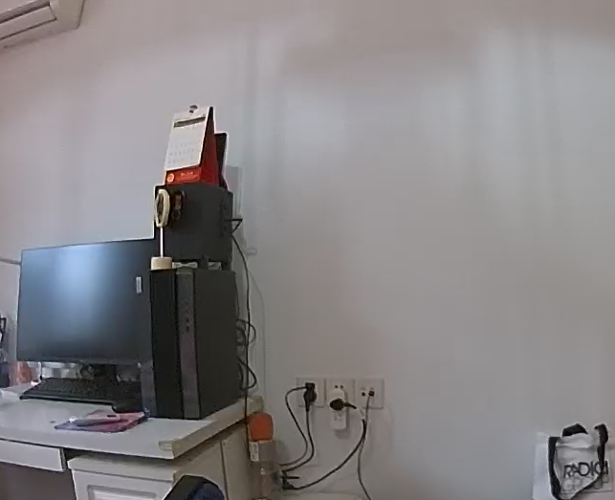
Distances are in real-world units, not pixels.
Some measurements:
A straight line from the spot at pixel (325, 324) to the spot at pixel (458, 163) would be 2 ft long.
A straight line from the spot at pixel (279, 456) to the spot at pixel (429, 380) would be 2 ft long.
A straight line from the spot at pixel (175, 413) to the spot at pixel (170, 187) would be 2 ft long.
